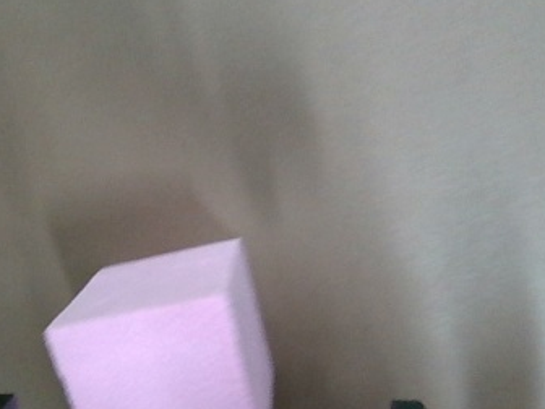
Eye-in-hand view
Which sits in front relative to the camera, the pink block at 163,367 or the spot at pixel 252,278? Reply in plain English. Between the pink block at 163,367 and the spot at pixel 252,278, the lens is nearest to the pink block at 163,367.
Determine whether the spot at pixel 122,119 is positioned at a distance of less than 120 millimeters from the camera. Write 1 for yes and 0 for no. 0
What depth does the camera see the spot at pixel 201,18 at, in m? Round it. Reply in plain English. Relative to the camera, the spot at pixel 201,18 sits at a depth of 0.23 meters.
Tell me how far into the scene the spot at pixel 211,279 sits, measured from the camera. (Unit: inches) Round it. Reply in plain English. In camera coordinates, the spot at pixel 211,279 has a depth of 8 inches.
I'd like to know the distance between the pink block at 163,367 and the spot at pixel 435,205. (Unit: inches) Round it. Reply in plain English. As the crow flies, the pink block at 163,367 to the spot at pixel 435,205 is 5 inches.
